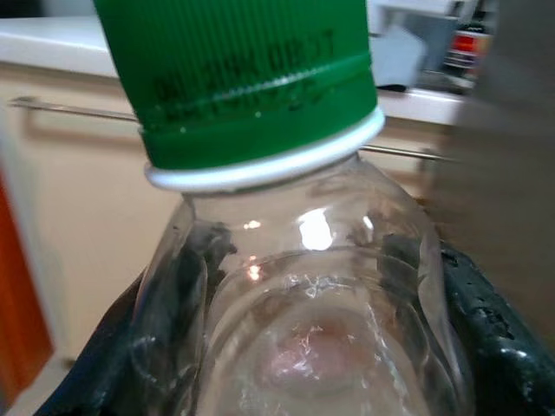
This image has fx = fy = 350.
Find the distance between the green cap at [247, 74] and the camera.
(A) 15.3 centimetres
(B) 9.0 centimetres
B
Find the distance between the point at [36, 205] and the camera.
(A) 27.7 centimetres
(B) 60.5 centimetres
B
Measure the green cap at [247, 74] to the point at [209, 48], straight line. I need it in centimetres.
1.1 centimetres
Check whether the distance from the camera to the point at [427, 165] is below 100 centimetres.
(A) Yes
(B) No
A
How far do you reckon the point at [36, 205] is from the point at [67, 66]?
(A) 5.6 centimetres
(B) 26.8 centimetres
(C) 12.2 centimetres
(D) 58.9 centimetres
B
Could you check which is nearer to the camera, the point at [404, 164] or the point at [209, 48]?
(A) the point at [209, 48]
(B) the point at [404, 164]
A
Order the point at [67, 66] and the point at [176, 26] by distance to the camera: which is closest?
(A) the point at [176, 26]
(B) the point at [67, 66]
A
